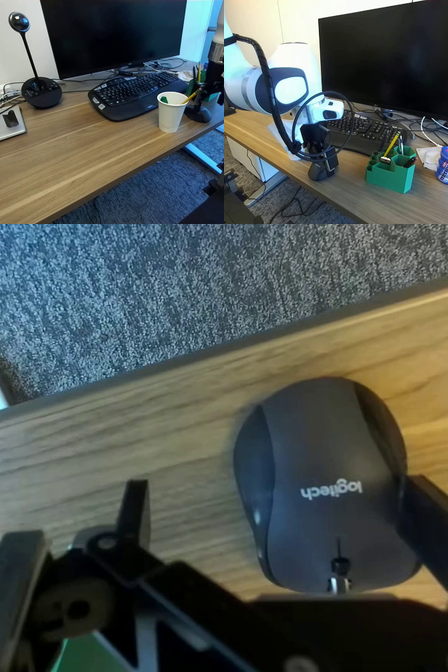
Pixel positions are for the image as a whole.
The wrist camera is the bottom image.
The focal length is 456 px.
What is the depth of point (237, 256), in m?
0.861
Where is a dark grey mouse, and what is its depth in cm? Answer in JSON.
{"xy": [324, 466], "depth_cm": 15.9}
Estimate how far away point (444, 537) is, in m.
0.131
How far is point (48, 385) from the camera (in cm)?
100.8
